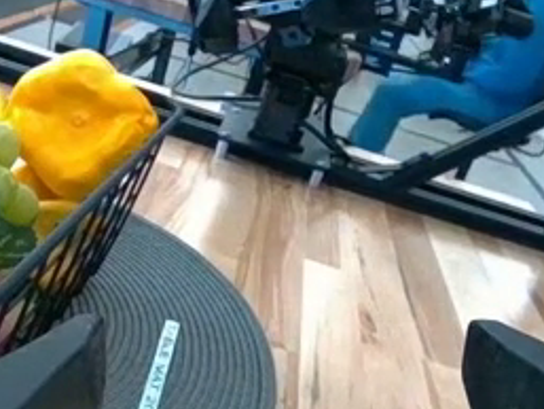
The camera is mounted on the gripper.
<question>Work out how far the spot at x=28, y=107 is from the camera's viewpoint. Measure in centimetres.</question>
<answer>33.4</answer>
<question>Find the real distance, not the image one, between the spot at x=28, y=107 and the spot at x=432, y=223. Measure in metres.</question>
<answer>0.522</answer>
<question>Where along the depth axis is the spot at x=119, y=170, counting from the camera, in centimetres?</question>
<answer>30.7</answer>
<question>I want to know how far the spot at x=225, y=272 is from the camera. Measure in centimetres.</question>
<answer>51.9</answer>
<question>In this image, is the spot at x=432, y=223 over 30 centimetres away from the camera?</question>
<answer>Yep.</answer>
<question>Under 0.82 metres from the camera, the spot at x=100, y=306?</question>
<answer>Yep.</answer>
